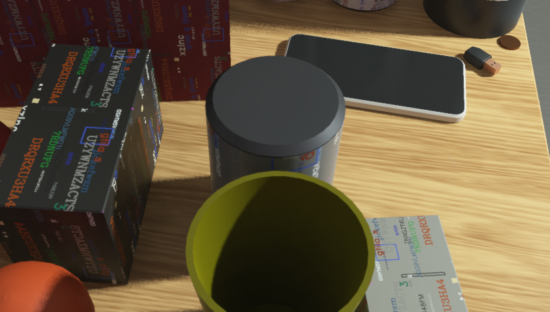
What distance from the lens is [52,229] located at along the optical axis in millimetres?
309

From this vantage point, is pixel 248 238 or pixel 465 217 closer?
pixel 248 238

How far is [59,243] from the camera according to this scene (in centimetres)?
31.9

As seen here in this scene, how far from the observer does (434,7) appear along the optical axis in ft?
1.711

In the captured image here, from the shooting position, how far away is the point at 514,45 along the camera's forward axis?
1.672 feet

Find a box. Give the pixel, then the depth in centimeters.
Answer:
(82, 162), 31.3 centimeters

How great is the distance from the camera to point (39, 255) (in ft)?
1.085

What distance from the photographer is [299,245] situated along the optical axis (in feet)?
0.990

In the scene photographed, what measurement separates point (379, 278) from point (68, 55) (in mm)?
233

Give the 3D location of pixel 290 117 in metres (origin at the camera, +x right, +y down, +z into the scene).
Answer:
(0.008, -0.019, 0.295)

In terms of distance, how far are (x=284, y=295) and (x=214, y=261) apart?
72 millimetres

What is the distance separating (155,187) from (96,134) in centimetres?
8.3

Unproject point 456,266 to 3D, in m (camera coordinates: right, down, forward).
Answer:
(0.115, 0.070, 0.370)

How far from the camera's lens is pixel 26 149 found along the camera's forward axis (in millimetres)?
318

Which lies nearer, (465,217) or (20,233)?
(20,233)

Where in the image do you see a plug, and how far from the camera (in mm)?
[481, 60], 483 mm

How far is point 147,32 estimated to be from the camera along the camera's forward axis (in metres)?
0.401

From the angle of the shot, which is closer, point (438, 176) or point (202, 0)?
point (202, 0)

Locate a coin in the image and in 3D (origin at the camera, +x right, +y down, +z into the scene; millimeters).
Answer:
(509, 42), at (206, -99, 512)

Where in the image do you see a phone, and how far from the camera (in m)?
(388, 77), 0.468 m

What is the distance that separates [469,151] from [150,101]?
0.233 m
